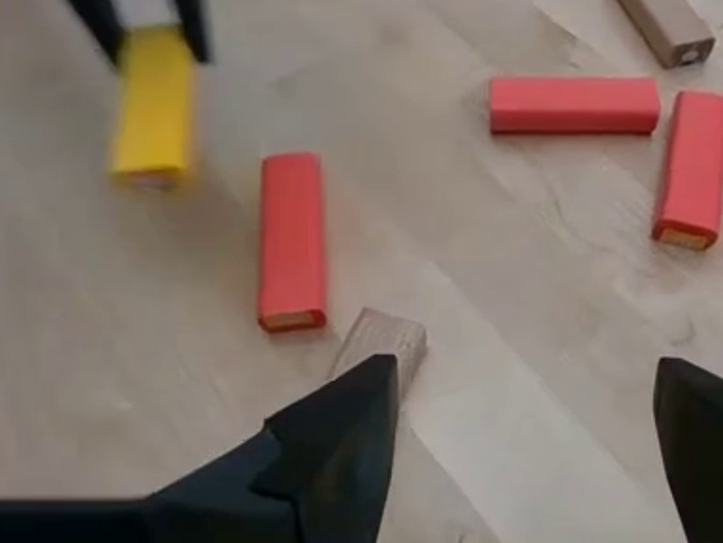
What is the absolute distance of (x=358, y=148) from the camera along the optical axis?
280 mm

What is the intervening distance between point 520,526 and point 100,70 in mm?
294

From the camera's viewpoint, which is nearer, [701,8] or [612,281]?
[612,281]

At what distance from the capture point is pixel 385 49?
1.028 feet

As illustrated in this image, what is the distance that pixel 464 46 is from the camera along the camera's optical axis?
0.307m

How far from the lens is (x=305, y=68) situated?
0.313 m

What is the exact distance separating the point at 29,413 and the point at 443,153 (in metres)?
0.188

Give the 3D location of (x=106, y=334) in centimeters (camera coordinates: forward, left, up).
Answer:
(24.8, 9.5, -2.4)

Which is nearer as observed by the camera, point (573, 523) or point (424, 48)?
point (573, 523)

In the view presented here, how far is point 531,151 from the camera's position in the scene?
0.266 m

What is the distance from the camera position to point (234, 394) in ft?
0.744

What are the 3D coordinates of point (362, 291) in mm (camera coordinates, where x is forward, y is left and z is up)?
(241, -1, -8)

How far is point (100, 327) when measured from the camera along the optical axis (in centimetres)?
25.0

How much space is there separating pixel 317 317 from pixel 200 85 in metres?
0.151

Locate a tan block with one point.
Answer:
(375, 342)

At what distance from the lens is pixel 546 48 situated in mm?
299

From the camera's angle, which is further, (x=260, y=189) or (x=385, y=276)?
(x=260, y=189)

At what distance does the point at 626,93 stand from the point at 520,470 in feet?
0.562
